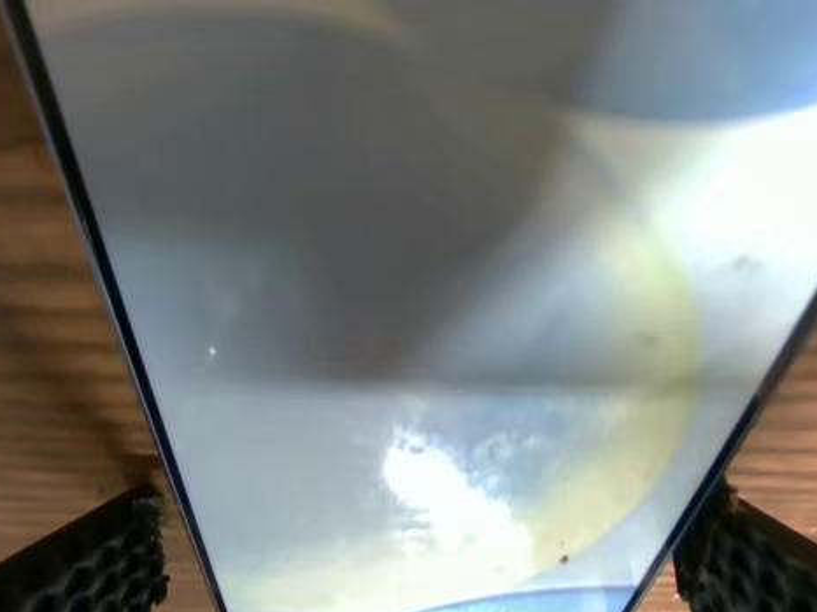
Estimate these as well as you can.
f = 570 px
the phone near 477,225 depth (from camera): 6.2 centimeters
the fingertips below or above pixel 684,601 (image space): above
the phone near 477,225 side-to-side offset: 0.9 centimeters to the right
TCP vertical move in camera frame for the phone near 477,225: up
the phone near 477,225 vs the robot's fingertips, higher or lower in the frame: higher
